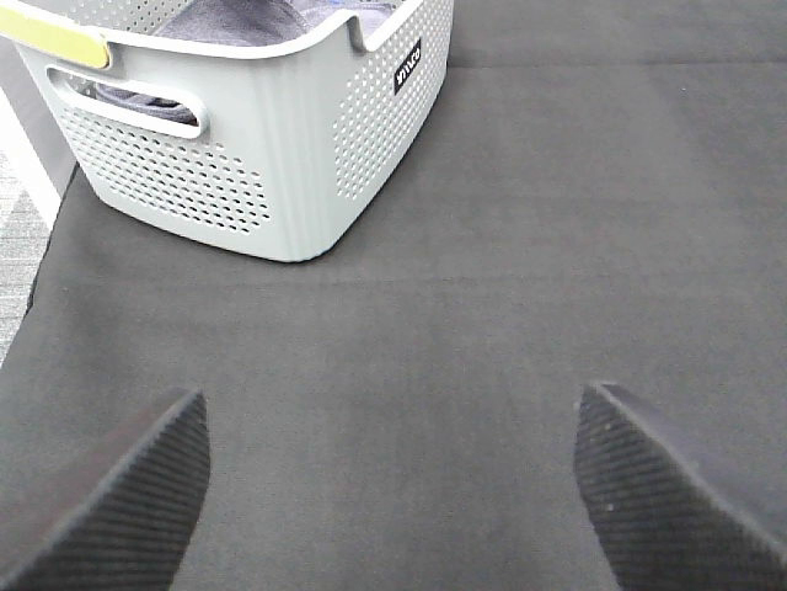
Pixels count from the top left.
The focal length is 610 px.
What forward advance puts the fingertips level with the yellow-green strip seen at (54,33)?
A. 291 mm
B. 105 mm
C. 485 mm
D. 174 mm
A
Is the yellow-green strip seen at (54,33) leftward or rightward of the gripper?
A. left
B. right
A
